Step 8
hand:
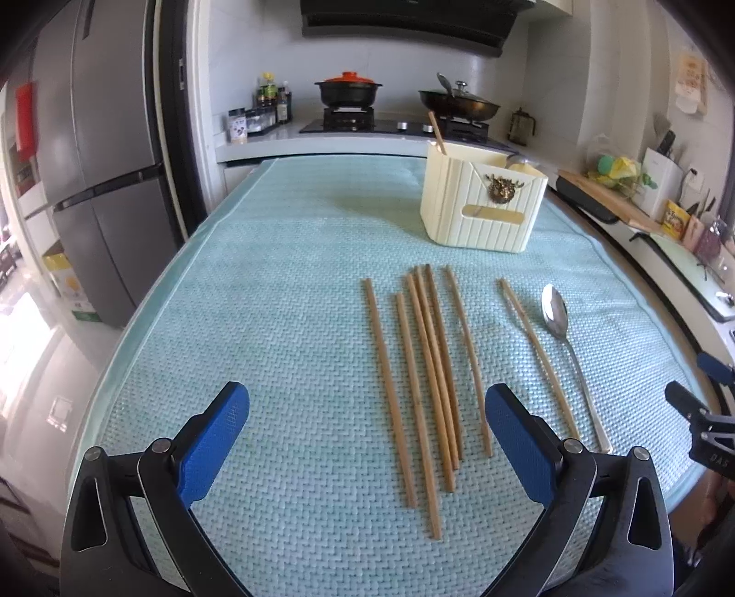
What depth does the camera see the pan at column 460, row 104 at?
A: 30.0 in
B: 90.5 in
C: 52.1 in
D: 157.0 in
A: 30.0 in
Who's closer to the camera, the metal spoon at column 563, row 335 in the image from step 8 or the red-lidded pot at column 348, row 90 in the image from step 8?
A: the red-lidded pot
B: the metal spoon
B: the metal spoon
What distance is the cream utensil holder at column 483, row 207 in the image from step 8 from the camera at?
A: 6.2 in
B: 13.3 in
B: 13.3 in
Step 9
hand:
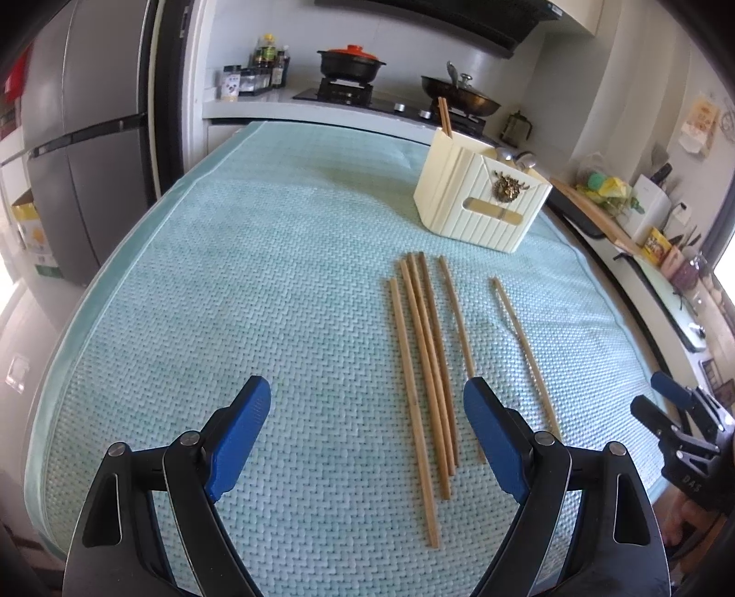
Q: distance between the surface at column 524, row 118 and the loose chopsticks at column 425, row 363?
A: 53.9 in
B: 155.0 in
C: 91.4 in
A: 53.9 in
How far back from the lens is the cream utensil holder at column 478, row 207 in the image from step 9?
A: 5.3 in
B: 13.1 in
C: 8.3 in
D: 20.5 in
B: 13.1 in
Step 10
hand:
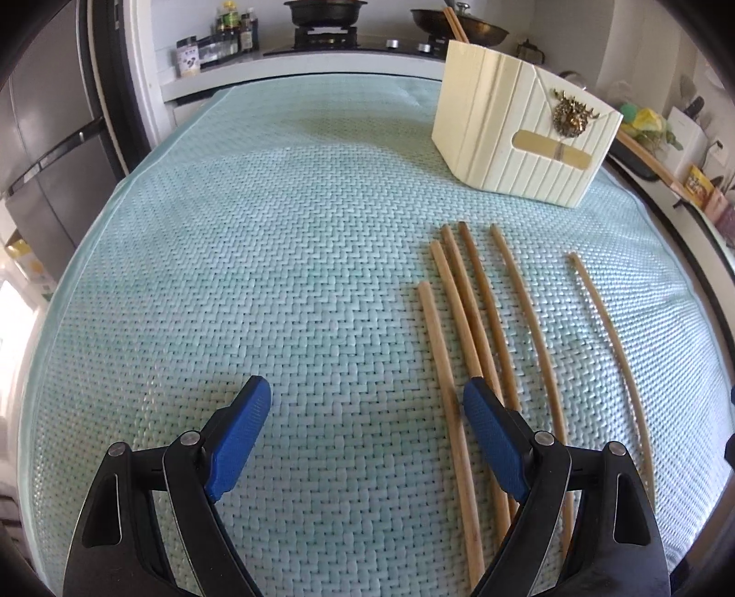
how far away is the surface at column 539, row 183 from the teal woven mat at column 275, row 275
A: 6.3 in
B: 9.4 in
B: 9.4 in
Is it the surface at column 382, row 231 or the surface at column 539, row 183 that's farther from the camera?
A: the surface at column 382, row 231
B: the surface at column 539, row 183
B: the surface at column 539, row 183
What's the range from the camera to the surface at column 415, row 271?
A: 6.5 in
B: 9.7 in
A: 6.5 in
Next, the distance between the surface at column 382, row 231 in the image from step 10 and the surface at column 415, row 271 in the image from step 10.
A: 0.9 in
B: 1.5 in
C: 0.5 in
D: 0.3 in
B: 1.5 in
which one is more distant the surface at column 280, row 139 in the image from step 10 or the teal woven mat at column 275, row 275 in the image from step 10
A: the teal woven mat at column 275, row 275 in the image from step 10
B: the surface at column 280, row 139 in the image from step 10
B: the surface at column 280, row 139 in the image from step 10
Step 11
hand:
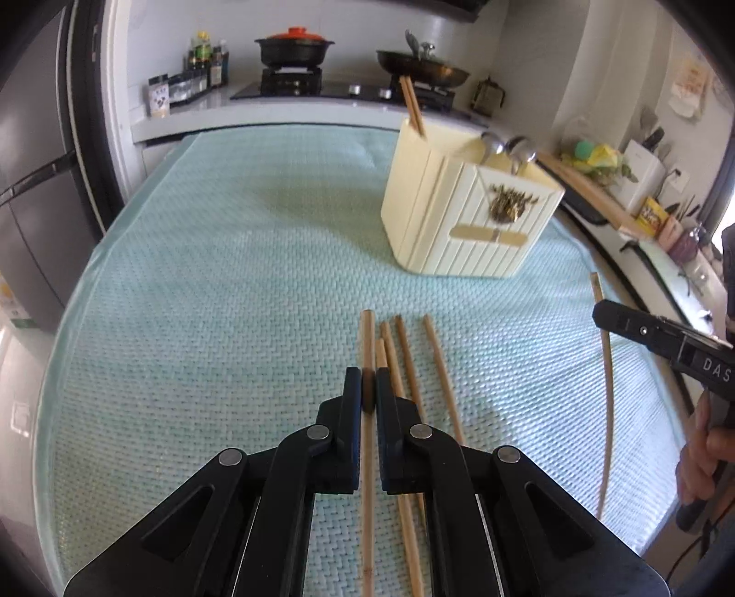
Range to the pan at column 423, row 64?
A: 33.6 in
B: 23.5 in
B: 23.5 in
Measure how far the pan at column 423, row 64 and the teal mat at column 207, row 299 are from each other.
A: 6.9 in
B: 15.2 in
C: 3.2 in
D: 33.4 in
D: 33.4 in
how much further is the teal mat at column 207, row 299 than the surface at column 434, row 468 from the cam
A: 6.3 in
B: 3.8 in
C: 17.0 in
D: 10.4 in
A: 6.3 in
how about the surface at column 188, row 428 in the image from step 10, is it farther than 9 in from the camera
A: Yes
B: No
B: No
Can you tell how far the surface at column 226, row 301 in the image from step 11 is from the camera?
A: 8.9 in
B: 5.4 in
A: 8.9 in
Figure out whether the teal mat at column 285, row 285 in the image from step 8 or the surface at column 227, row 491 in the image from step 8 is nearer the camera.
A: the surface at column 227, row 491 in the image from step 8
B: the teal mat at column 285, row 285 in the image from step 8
A: the surface at column 227, row 491 in the image from step 8
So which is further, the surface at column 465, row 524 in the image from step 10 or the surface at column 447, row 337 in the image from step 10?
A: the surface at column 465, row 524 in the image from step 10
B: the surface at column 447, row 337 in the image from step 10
B: the surface at column 447, row 337 in the image from step 10
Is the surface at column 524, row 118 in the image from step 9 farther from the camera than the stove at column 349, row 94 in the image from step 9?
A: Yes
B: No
A: Yes
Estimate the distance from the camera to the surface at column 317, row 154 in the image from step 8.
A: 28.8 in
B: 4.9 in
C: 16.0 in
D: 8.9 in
A: 28.8 in
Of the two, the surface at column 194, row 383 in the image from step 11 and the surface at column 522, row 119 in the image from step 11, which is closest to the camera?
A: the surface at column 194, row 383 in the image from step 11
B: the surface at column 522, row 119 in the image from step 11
A: the surface at column 194, row 383 in the image from step 11
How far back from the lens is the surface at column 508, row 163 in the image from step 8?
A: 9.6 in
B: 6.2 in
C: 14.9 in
C: 14.9 in
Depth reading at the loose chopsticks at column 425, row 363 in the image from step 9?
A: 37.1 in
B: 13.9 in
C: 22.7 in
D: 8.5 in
D: 8.5 in
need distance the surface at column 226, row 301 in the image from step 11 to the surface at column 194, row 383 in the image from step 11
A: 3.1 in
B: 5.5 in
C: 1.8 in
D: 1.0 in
A: 3.1 in
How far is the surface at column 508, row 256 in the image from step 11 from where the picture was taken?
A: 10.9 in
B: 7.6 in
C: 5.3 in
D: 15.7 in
A: 10.9 in
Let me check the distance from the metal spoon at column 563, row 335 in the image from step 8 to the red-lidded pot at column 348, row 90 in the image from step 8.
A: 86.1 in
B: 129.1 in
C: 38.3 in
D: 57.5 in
C: 38.3 in
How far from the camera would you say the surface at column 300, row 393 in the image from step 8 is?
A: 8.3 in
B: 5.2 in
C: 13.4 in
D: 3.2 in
A: 8.3 in
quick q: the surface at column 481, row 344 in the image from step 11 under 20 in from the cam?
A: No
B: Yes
B: Yes
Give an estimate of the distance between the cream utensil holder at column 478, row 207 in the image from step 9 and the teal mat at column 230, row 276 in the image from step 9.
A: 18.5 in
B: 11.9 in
B: 11.9 in
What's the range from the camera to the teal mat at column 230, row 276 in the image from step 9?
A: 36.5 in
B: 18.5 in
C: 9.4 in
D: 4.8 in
C: 9.4 in
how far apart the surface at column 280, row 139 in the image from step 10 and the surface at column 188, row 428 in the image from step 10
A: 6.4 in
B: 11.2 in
B: 11.2 in
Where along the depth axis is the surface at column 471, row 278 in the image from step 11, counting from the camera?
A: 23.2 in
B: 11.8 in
B: 11.8 in
